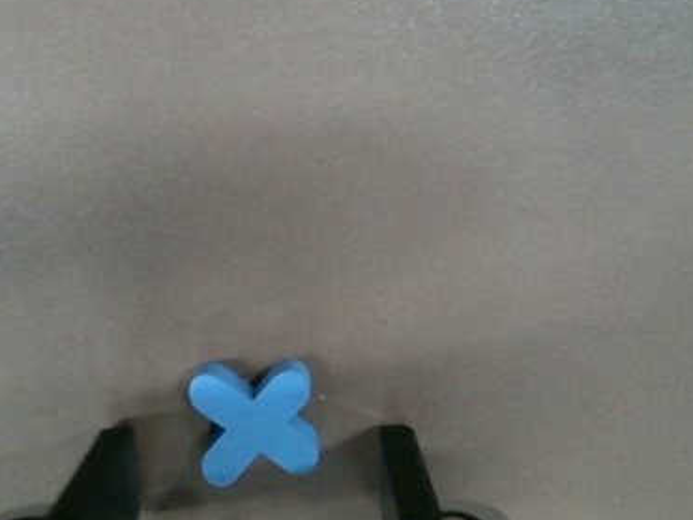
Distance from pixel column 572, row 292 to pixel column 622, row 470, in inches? 1.6
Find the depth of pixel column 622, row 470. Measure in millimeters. 160
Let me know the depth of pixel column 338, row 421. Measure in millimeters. 156
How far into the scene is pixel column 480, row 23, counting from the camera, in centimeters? 13.8
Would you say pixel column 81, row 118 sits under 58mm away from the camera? nope
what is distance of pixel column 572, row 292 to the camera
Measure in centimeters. 15.1
